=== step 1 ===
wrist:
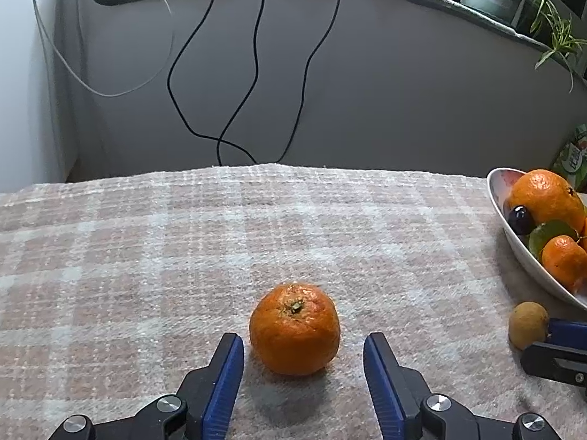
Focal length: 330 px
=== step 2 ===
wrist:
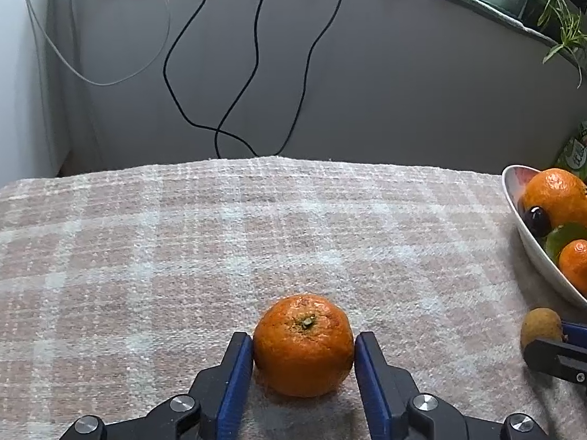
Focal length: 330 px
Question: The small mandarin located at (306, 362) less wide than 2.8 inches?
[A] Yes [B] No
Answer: A

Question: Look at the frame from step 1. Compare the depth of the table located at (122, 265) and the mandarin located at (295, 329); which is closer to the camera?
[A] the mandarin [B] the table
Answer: A

